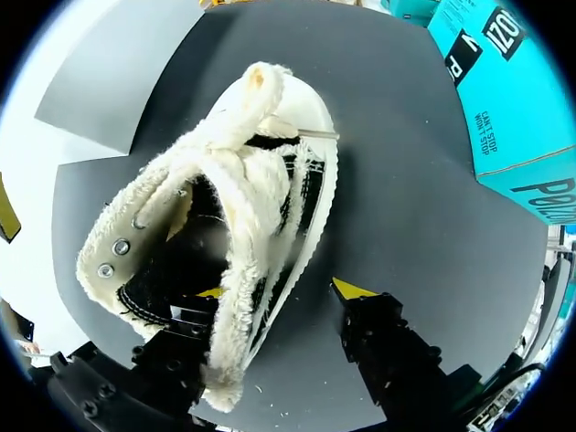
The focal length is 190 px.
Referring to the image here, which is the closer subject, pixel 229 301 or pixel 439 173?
pixel 229 301

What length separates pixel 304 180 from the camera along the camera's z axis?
0.292 ft

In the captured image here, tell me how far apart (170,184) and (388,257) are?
149 mm

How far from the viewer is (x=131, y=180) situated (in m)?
0.156

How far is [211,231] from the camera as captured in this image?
0.079 meters

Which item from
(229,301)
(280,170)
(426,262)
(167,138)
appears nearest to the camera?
(229,301)

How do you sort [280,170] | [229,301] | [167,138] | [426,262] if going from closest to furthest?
[229,301] < [280,170] < [426,262] < [167,138]

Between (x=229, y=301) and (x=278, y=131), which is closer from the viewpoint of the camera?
(x=229, y=301)

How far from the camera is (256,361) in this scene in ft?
0.454

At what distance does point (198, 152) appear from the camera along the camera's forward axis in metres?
0.061

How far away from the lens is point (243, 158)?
0.067 meters

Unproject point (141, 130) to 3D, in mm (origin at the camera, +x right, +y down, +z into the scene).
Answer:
(-170, -99, 159)

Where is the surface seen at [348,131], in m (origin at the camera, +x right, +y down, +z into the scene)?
(0.049, -0.068, 0.141)

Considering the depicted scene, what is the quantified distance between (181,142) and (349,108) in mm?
139

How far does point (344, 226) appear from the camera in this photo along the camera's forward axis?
13.8cm

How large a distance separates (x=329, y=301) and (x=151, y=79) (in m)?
0.316

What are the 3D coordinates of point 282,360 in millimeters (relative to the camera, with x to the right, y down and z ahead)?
(-5, 129, 137)

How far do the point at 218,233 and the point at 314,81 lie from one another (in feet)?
0.515

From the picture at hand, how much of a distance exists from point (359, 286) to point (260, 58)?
23.6 cm

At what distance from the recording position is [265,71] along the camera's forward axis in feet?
0.199

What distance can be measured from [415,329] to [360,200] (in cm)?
13.6

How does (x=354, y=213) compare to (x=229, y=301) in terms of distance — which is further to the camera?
(x=354, y=213)

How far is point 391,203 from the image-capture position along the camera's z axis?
0.445ft
